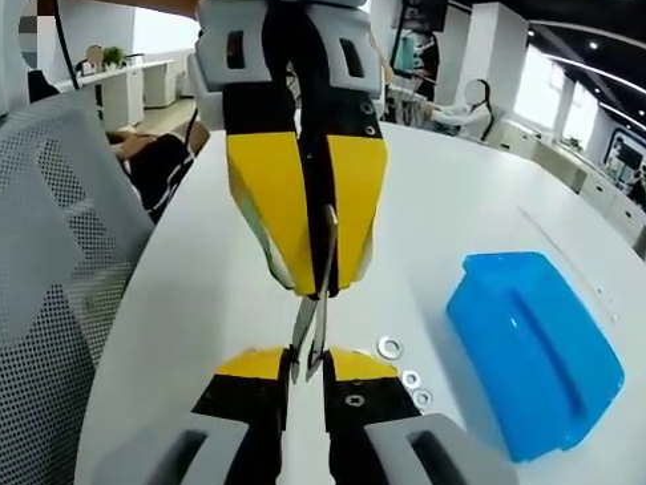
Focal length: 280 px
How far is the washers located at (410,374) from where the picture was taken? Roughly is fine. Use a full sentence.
From where the picture was taken, the washers located at (410,374) is about 17 cm away.
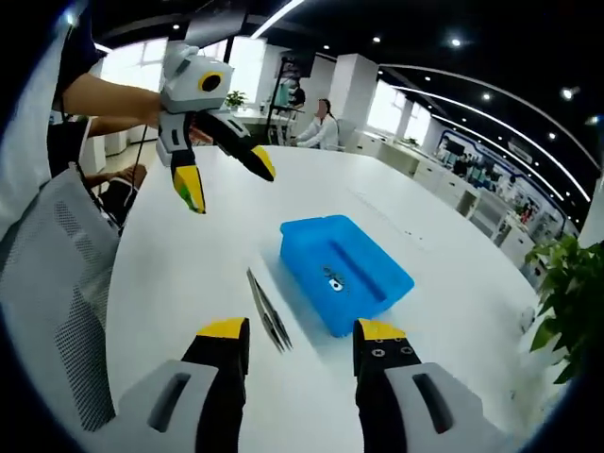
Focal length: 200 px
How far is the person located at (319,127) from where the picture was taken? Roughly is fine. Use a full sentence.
From where the picture was taken, the person located at (319,127) is about 218 cm away.
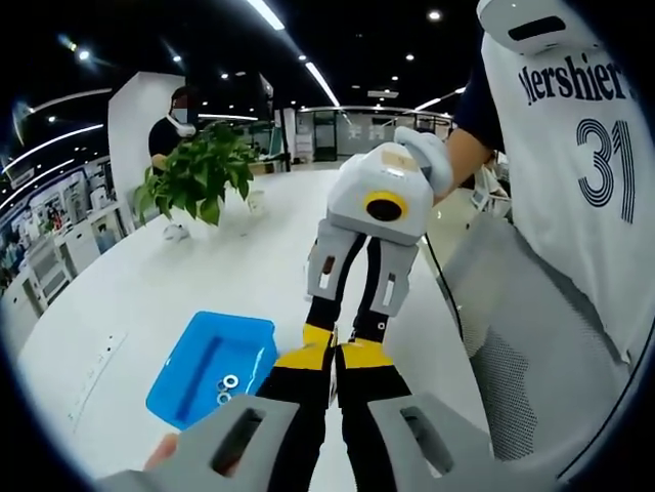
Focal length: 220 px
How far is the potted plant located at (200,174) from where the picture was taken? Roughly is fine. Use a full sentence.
From where the picture was taken, the potted plant located at (200,174) is about 41 cm away.
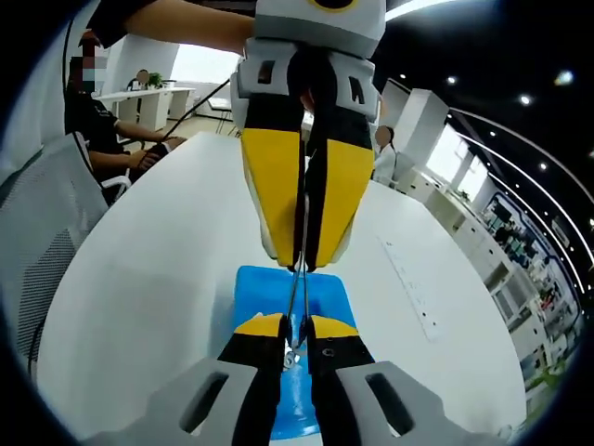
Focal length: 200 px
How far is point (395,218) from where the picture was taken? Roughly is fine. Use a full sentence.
From where the picture was taken, point (395,218) is about 61 cm away.
